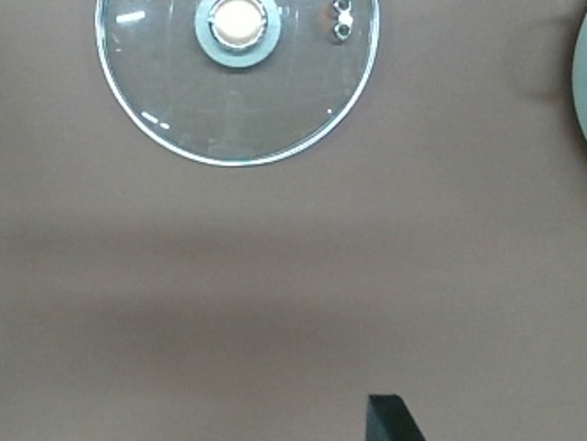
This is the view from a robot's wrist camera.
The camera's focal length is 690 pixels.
(1) Depth of the point at column 219, row 231 from the viewer? Round it. Write numbers in words.
Solution: sixty centimetres
(2) Depth of the point at column 554, row 415 from the viewer? Round it. Write numbers in words.
Solution: sixty-seven centimetres
(3) Depth of the lid at column 237, row 20 from the viewer? Round it. Write numbers in words.
Solution: fifty-four centimetres
(4) Depth of the point at column 372, row 168 from the viewer? Round it. Write numbers in words.
Solution: sixty centimetres
(5) Depth of the point at column 87, row 295 from the viewer? Round it. Write numbers in words.
Solution: sixty-one centimetres
